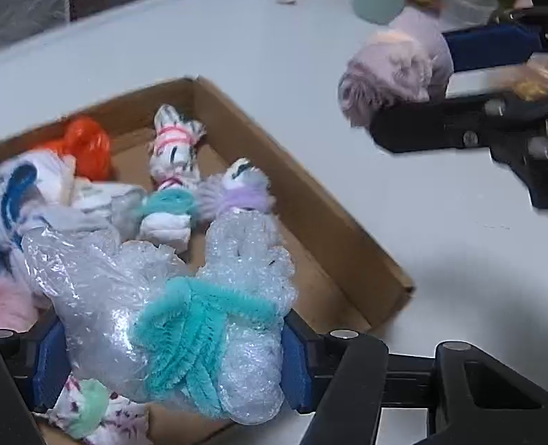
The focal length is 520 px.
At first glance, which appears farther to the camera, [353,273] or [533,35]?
[353,273]

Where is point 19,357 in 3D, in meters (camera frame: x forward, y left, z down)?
(0.096, 0.052, 0.029)

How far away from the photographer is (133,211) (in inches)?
11.45

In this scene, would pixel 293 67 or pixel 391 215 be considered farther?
pixel 293 67

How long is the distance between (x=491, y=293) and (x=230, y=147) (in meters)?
0.207

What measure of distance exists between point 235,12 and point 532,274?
0.391 meters

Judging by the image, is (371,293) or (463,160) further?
(463,160)

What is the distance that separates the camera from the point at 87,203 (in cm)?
28.4

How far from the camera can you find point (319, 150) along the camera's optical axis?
15.61 inches

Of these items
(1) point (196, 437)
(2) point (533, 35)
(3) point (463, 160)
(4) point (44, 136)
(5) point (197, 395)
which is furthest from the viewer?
(3) point (463, 160)

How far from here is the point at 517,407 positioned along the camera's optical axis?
8.3 cm

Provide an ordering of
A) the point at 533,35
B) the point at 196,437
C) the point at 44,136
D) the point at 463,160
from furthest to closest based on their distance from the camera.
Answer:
the point at 463,160 > the point at 44,136 > the point at 196,437 > the point at 533,35

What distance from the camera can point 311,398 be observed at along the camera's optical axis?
10.7 cm

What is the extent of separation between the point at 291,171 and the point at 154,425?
16.4cm

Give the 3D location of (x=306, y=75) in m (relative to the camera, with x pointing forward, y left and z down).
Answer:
(0.461, -0.032, -0.133)

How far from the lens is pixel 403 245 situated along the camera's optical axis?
13.72 inches

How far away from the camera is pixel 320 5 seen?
21.94 inches

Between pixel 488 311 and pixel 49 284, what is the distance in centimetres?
28.8

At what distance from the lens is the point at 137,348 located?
0.393ft

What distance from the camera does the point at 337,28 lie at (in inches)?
20.79

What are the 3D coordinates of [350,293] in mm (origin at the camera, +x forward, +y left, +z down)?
(299, -45, 41)

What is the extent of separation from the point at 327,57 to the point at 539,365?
33.6cm

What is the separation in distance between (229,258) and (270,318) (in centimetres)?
2.2
